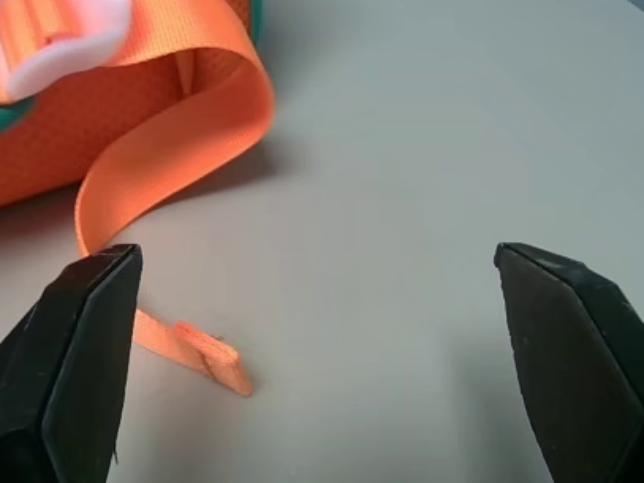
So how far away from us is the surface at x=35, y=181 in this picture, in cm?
20.3 centimeters

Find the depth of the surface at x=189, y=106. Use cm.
21.6 centimeters

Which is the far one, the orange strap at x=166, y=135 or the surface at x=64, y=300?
the orange strap at x=166, y=135

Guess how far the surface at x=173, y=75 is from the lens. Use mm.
211 millimeters

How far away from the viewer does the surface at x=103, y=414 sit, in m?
0.100 meters

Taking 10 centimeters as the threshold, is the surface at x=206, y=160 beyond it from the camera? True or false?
true

